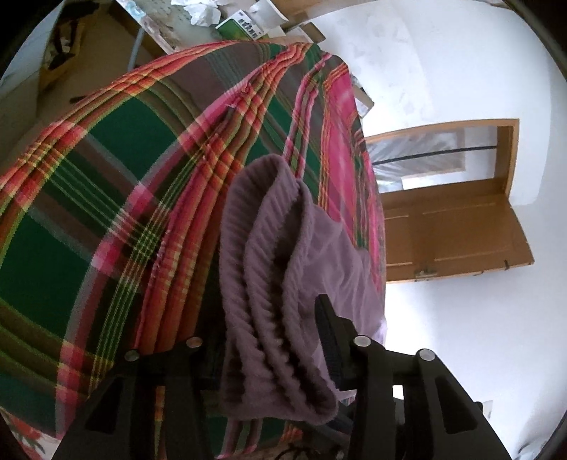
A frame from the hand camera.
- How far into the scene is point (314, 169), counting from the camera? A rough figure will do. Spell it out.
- twenty-five centimetres
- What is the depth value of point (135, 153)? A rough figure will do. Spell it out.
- eight centimetres
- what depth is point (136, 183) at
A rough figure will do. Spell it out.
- eight centimetres
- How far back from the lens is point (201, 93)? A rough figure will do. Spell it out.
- eleven centimetres
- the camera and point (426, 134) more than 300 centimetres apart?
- nope
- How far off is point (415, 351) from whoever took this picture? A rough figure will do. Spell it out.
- one hundred thirty centimetres
